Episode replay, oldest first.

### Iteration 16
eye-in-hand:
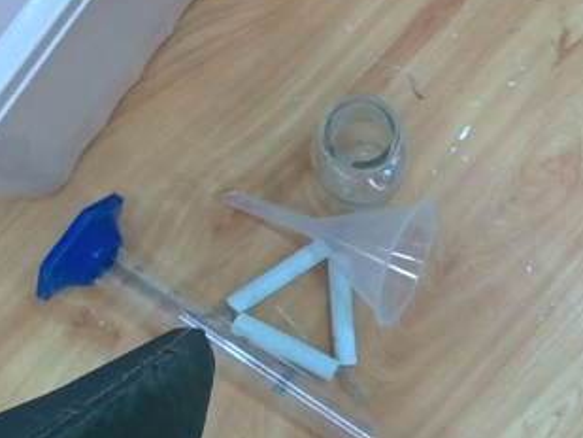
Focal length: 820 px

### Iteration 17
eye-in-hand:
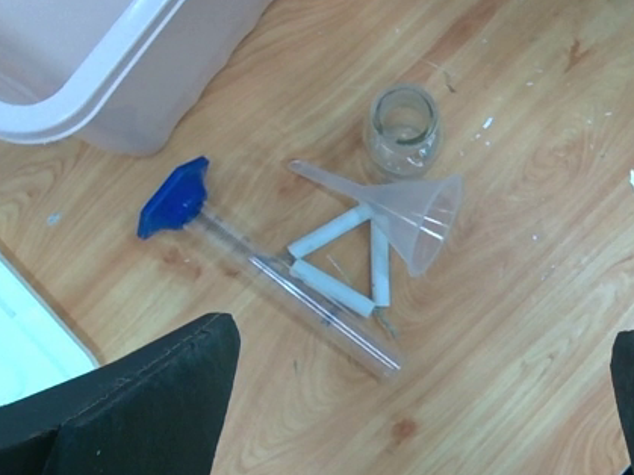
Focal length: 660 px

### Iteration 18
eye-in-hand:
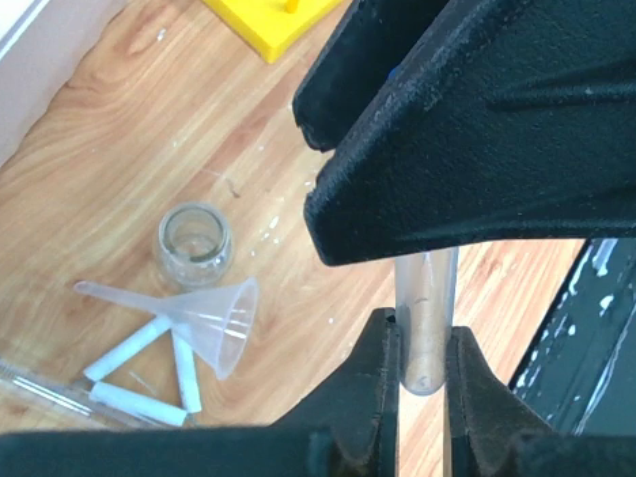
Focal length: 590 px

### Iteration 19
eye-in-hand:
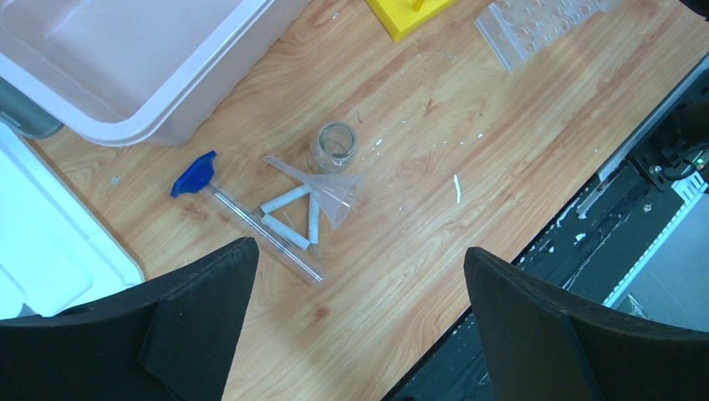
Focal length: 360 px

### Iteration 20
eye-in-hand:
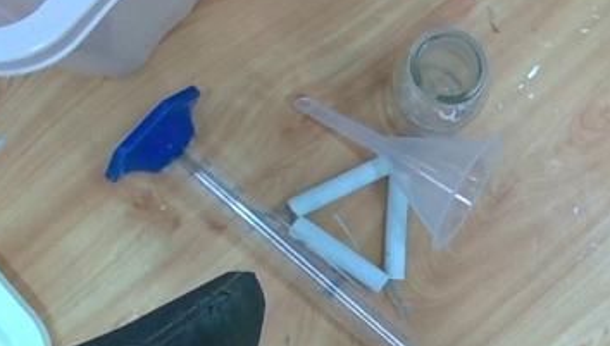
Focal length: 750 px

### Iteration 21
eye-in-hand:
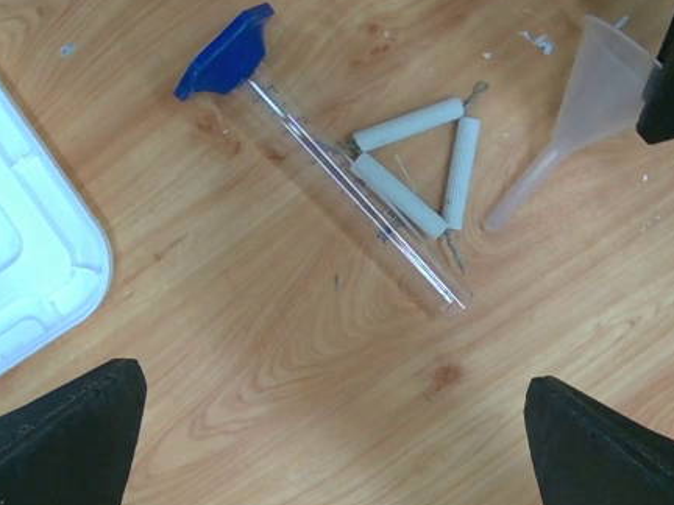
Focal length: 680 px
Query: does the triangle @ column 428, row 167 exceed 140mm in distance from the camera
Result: yes
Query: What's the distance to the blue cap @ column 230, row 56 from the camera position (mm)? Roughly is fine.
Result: roughly 291mm
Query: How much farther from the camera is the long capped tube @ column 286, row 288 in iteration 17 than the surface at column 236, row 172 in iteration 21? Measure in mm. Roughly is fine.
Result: 62mm
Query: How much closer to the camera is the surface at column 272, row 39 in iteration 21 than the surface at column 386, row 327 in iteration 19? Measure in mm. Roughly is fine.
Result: 62mm
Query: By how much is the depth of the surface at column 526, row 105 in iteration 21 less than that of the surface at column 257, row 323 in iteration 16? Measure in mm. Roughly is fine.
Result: 60mm
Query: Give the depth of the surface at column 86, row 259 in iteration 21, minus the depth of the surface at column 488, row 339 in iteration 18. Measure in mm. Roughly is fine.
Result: -105mm
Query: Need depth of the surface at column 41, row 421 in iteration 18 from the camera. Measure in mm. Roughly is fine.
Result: roughly 364mm
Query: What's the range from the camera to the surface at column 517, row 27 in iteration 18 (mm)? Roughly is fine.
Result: roughly 67mm
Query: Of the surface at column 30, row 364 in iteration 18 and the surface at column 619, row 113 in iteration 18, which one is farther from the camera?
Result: the surface at column 30, row 364 in iteration 18
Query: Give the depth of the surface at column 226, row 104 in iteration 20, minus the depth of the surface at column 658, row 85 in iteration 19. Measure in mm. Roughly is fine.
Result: -90mm
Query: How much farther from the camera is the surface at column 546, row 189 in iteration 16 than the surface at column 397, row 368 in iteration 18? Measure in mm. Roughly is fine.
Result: 305mm
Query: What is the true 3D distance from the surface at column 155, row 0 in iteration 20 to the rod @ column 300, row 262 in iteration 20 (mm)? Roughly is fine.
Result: roughly 139mm
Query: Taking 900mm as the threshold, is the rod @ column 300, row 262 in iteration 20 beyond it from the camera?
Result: no
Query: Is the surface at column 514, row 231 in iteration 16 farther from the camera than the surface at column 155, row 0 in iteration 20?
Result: yes
